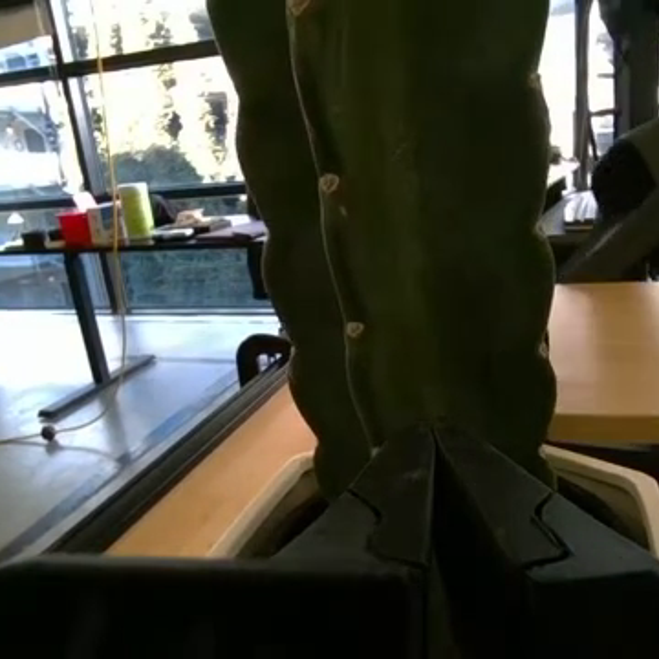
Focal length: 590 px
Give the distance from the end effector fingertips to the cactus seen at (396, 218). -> 1.6 inches in a straight line.
